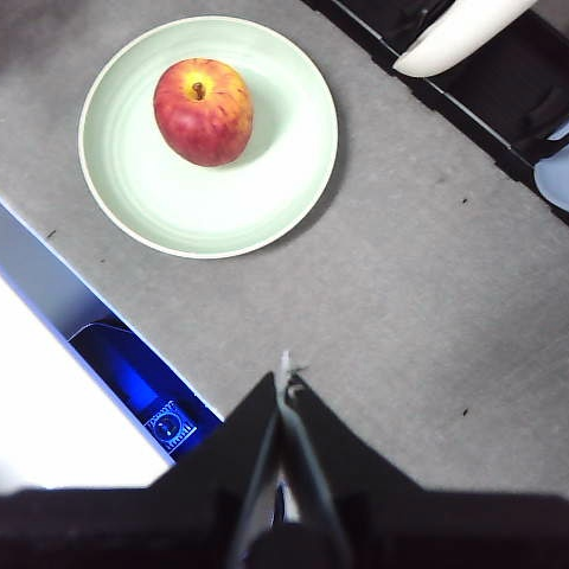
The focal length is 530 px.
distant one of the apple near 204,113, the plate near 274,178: The plate.
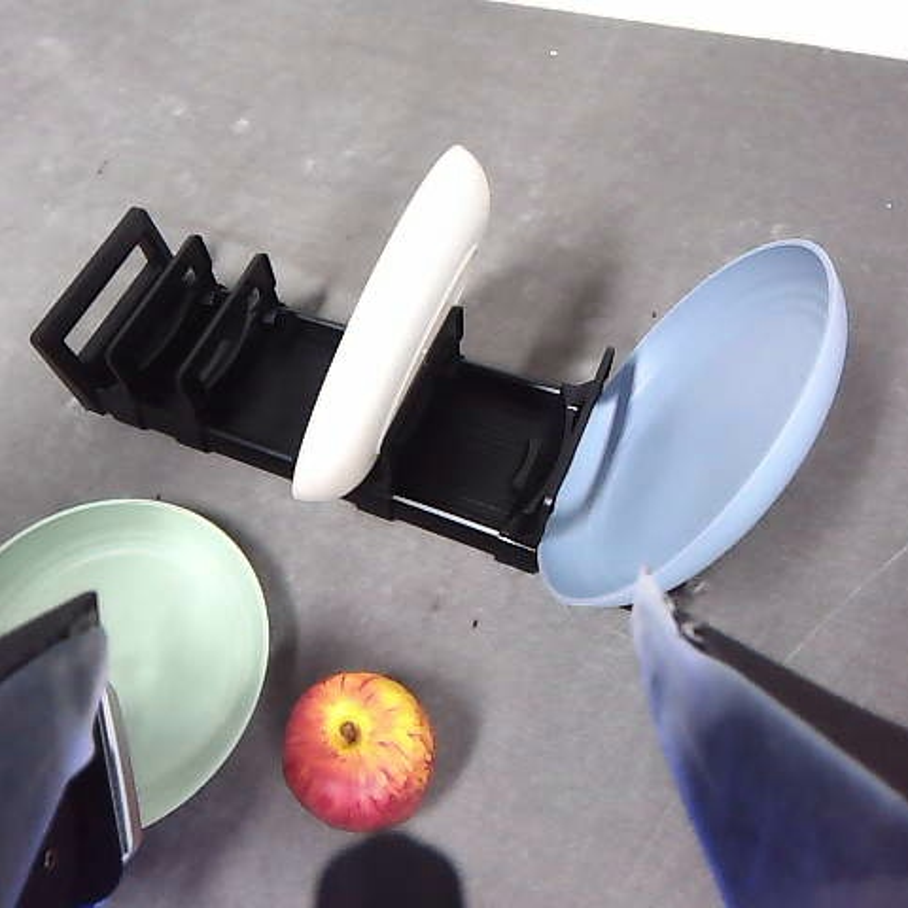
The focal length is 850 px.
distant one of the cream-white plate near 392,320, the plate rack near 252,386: The plate rack.
